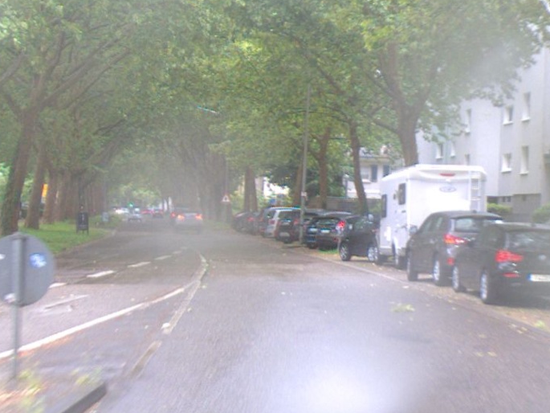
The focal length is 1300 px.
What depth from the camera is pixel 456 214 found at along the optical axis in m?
27.6

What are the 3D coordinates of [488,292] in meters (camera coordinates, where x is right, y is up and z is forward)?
(3.88, -1.50, 23.33)

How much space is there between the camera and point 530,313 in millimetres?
19290

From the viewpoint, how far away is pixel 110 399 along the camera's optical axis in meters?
10.8

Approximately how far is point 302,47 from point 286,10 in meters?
1.92

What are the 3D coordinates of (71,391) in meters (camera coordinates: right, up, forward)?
(-1.54, -1.35, 10.20)

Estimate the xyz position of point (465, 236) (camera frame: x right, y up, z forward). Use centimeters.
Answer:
(410, -63, 2767)

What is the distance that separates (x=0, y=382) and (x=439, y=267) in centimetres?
1838

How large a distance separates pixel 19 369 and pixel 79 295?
11.0 meters

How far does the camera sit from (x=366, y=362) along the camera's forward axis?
1283 centimetres

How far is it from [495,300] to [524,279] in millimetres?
679

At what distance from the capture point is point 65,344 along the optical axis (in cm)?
1464

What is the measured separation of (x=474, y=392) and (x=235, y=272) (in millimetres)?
19037

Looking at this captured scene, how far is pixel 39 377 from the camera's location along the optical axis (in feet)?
35.3

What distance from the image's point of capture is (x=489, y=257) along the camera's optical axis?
74.2 ft

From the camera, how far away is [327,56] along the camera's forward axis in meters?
53.0

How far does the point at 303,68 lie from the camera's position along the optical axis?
61695mm
